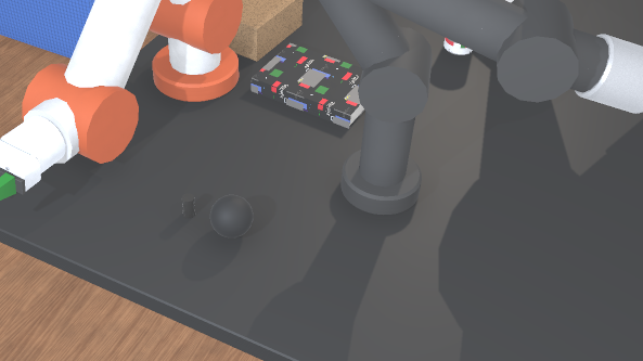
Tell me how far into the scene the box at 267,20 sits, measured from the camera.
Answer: 1.32 m
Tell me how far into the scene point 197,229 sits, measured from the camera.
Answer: 1.05 m
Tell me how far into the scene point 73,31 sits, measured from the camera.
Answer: 2.76 m
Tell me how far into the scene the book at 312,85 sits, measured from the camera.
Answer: 1.26 m
